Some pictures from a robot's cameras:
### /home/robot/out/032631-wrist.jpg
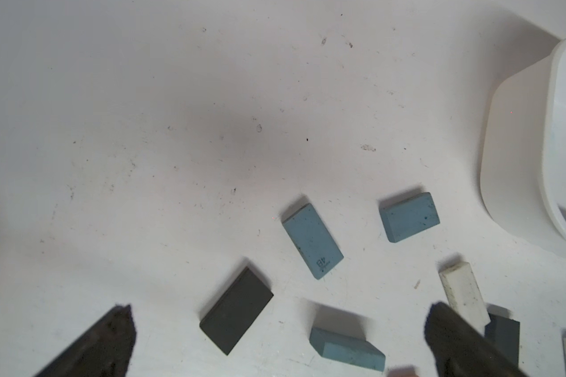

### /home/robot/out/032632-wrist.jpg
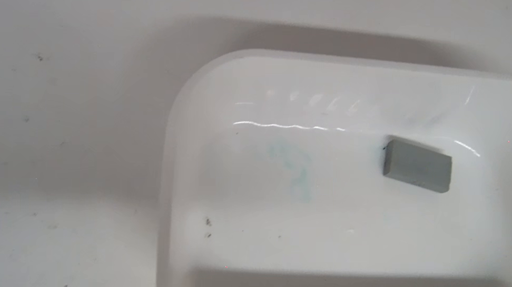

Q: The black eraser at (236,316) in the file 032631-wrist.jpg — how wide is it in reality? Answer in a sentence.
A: I'd say 27 millimetres.
